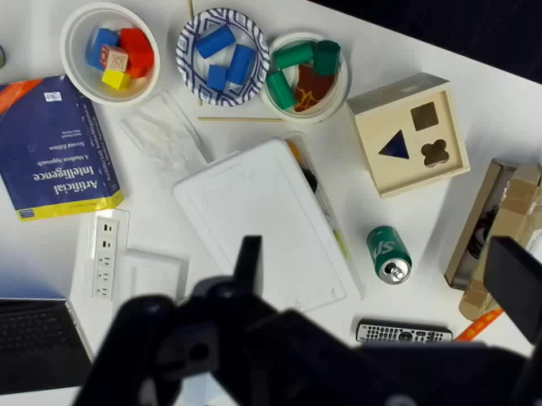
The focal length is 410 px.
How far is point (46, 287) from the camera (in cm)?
89.0
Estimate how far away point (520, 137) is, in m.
0.763
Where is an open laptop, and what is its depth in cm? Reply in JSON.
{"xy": [9, 347], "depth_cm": 92.4}
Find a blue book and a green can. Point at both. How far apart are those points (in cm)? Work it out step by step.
Blue book: pixel (43, 146), depth ≈ 71.7 cm
Green can: pixel (384, 245), depth ≈ 75.4 cm
Gap in the image plane ≈ 62.3 cm
Depth gap = 75.4 - 71.7 = 3.7 cm
Distance = √(gap in the image plane² + depth gap²) = √(62.3² + 3.7²) = 62.4 cm
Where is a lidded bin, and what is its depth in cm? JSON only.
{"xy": [264, 220], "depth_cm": 68.4}
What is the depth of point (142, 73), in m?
0.693
